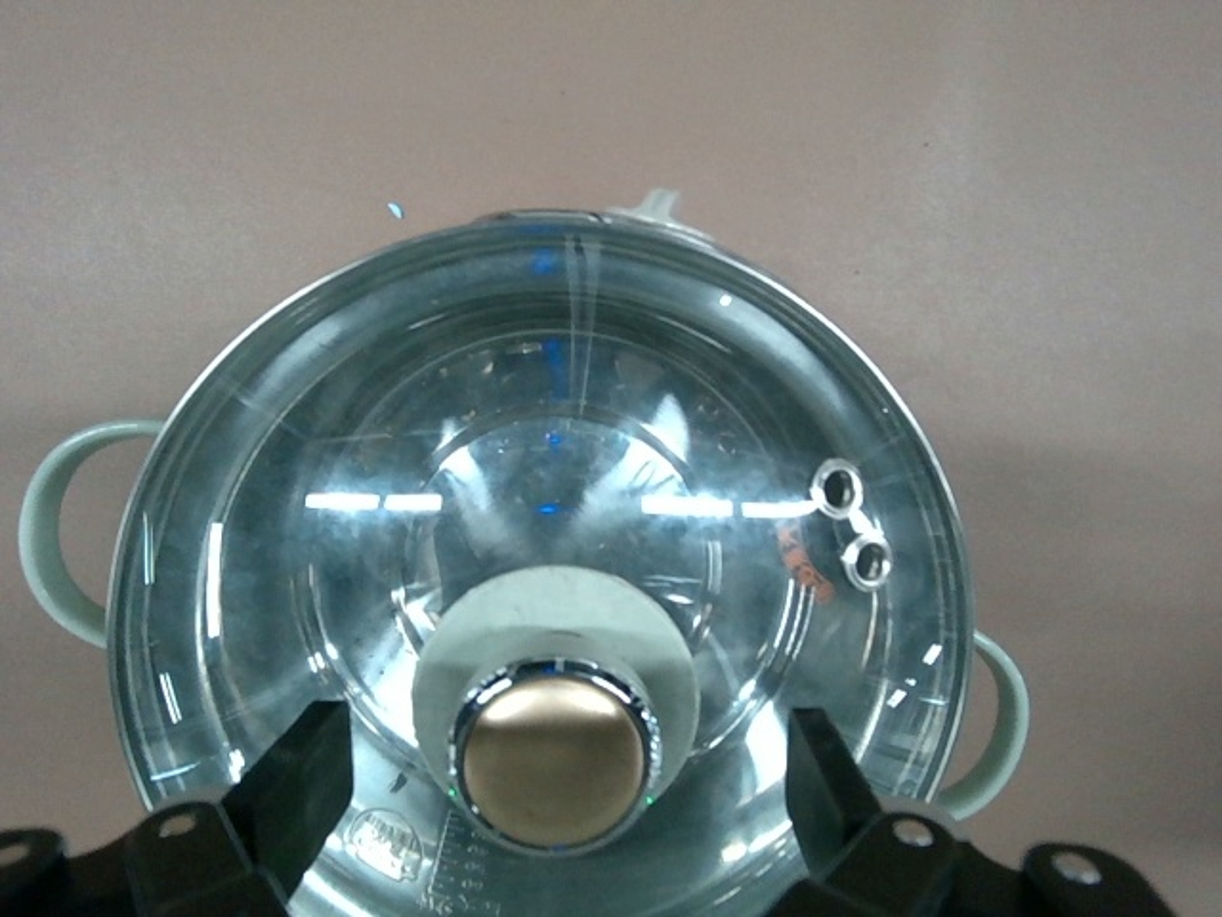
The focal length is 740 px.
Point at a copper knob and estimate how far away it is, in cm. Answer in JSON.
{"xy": [556, 761], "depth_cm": 14.5}
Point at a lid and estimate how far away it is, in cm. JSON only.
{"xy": [573, 423], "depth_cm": 20.4}
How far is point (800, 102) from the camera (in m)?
0.318
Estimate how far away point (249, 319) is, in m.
0.317
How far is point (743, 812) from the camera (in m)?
0.211
